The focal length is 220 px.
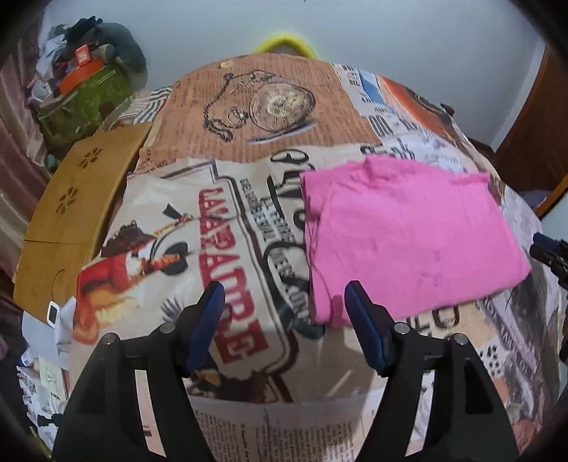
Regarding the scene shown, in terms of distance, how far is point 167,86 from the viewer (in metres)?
0.586

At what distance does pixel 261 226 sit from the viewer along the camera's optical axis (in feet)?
0.742

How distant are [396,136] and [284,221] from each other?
9.72 inches

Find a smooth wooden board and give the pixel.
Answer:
(78, 198)

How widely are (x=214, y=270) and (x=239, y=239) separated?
0.139 ft

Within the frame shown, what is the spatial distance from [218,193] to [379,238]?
0.220 meters

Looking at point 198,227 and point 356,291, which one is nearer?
point 356,291

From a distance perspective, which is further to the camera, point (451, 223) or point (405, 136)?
point (405, 136)

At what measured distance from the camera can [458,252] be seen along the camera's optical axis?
0.163 meters

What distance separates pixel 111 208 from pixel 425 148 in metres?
0.555

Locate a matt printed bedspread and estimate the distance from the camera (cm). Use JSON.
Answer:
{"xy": [220, 248], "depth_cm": 19.7}

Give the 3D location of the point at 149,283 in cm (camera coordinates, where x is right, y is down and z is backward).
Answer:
(-12.2, 4.9, -16.5)

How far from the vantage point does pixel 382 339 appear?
0.068m

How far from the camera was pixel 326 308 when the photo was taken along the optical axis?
0.147m

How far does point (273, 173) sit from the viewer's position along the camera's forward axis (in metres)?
0.291

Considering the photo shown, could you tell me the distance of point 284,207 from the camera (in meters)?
0.239

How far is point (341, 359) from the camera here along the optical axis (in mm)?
135

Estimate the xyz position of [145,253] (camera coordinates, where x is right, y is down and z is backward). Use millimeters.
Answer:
(-148, 25, -197)

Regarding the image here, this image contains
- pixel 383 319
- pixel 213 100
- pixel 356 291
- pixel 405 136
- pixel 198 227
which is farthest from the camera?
pixel 213 100
